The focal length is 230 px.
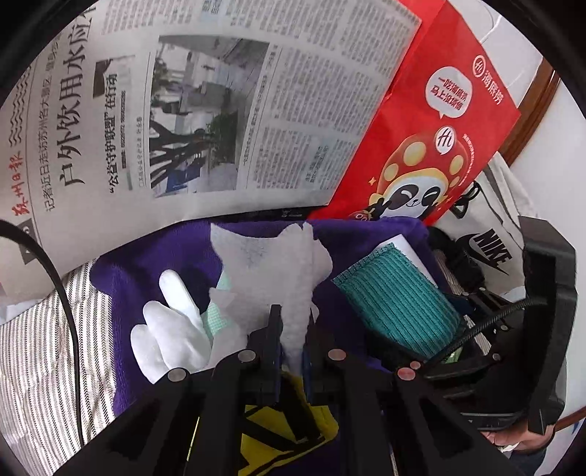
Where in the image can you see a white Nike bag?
(490,249)

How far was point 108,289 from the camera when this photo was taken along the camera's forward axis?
117 mm

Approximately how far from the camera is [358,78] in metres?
0.110

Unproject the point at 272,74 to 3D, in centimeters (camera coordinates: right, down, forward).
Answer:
(-1.0, -10.2, 9.7)

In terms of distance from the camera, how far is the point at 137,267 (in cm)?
13.1

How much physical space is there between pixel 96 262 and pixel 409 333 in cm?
24.1

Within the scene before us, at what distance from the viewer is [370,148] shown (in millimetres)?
165

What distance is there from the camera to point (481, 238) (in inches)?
10.58

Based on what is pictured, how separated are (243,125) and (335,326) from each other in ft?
0.557

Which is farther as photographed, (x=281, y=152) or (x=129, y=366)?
(x=281, y=152)

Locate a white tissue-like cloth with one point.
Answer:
(271, 271)

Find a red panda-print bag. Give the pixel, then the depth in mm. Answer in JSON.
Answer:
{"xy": [439, 139], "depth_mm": 167}

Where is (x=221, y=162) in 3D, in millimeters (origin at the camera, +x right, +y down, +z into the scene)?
(-44, -59, 132)

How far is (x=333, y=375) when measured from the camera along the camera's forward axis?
72mm

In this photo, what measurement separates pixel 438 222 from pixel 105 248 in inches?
16.29

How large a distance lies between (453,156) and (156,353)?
32.1 centimetres

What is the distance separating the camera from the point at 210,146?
4.75 inches

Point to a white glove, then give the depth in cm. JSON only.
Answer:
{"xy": [168, 329], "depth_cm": 10.8}

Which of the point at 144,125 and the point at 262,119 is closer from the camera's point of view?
the point at 144,125

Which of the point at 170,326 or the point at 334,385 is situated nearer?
the point at 334,385

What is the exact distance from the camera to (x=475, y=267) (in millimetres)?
275

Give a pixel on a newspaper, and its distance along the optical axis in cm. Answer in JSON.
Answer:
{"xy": [219, 110], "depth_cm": 10.5}

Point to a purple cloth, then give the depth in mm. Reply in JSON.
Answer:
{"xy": [146, 278], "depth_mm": 137}
